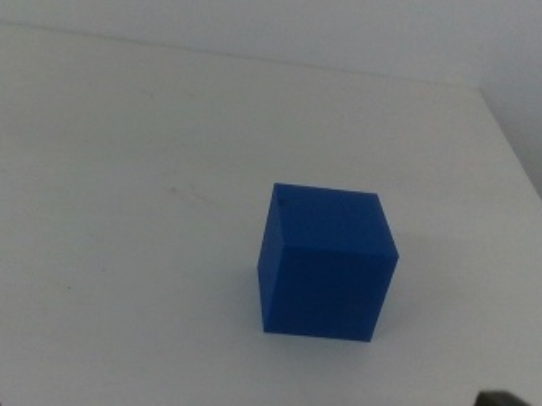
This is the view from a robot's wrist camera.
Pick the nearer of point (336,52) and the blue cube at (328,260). the blue cube at (328,260)
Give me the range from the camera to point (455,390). 350mm
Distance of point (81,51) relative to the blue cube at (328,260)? 337mm
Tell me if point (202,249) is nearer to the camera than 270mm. no
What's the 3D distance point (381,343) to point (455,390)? 39mm
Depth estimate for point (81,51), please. 585mm
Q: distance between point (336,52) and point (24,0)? 255mm
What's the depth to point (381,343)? 368mm
